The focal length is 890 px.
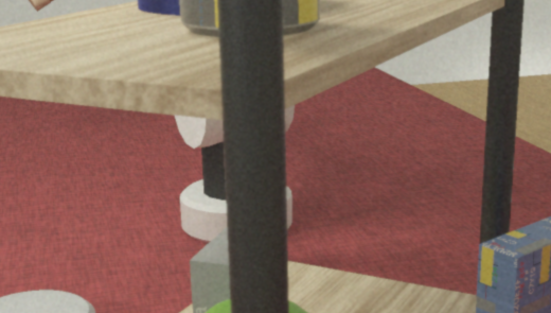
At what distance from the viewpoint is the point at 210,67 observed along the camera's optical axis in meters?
0.33

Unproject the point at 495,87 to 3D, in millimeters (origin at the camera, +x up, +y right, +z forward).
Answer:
(46, 146, 589)

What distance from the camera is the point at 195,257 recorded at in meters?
0.52

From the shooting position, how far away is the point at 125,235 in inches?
31.82

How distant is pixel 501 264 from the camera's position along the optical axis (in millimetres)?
520

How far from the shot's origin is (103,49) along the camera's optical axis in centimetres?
37.8

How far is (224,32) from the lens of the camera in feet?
0.91

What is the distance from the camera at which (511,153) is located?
60.1 cm

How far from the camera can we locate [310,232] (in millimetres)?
802

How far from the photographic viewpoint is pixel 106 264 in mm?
743
